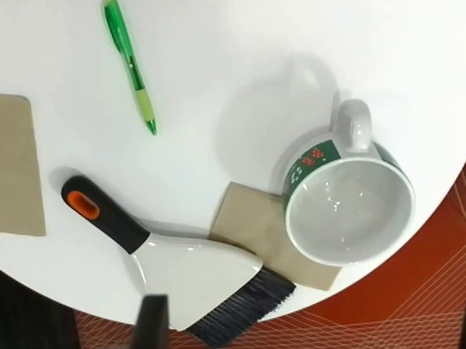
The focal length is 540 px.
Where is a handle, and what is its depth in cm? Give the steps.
Pixel: (86, 198)
Edges: (66, 181), (140, 244)
Apparent size = √((140 − 66)² + (244 − 181)²) = 97 px
True size ≈ 10.0 cm
Distance from the camera = focal length × true size / apparent size = 540 × 10.0 / 97 = 55.7 cm
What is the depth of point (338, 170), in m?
0.568
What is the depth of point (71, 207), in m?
0.572
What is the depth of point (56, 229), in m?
0.615
